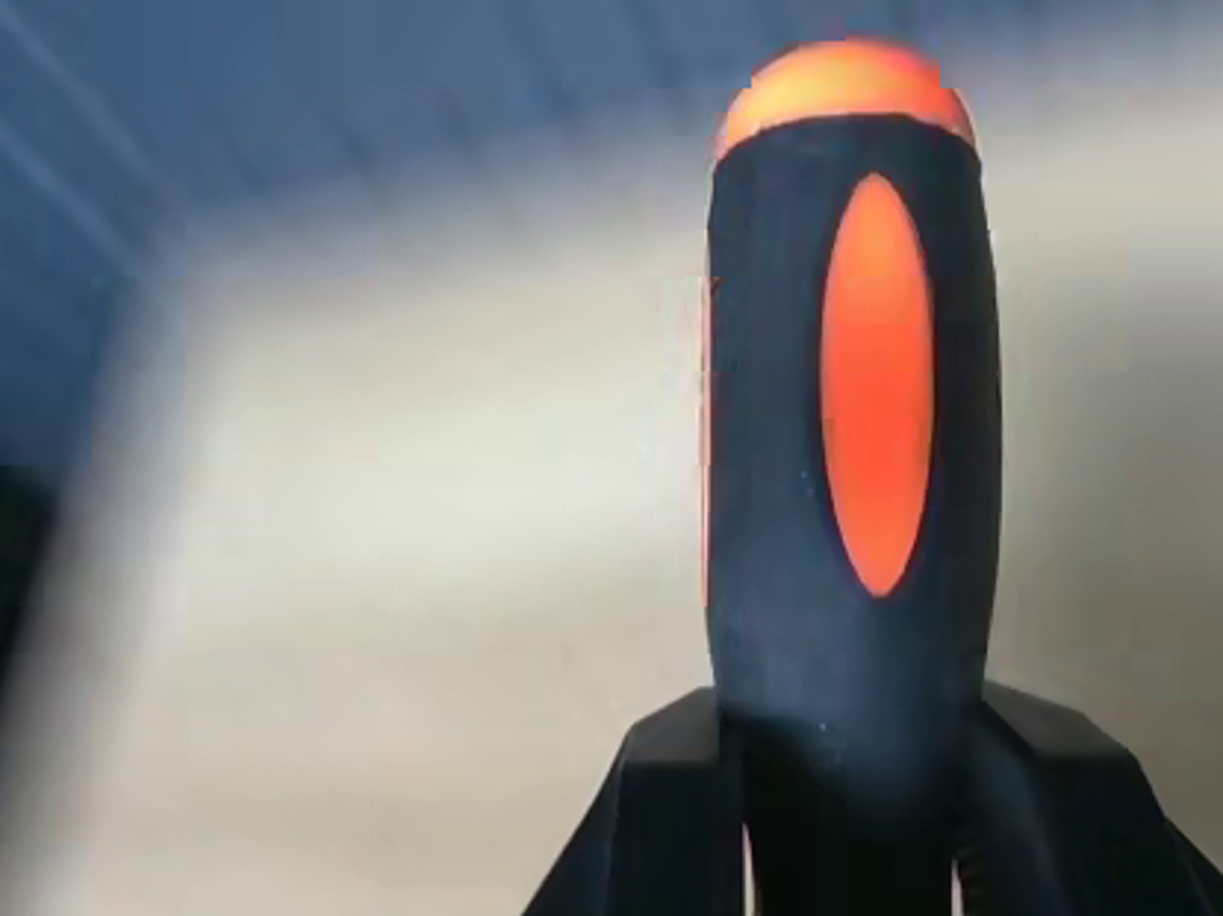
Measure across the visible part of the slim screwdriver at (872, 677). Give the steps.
Actual span ≈ 2.0 cm
Edge pixels: (717, 677), (982, 677)
Span in pixels = 982 - 717 = 265 px
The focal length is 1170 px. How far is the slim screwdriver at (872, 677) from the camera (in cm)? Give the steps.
Distance = focal length × actual span / span in pixels = 1170 × 2.0 / 265 = 8.8 cm
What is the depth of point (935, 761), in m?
0.086
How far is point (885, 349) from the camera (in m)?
0.085
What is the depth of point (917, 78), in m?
0.091
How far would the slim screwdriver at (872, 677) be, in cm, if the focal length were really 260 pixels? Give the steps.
Distance = focal length × actual span / span in pixels = 260 × 2.0 / 265 = 2.0 cm
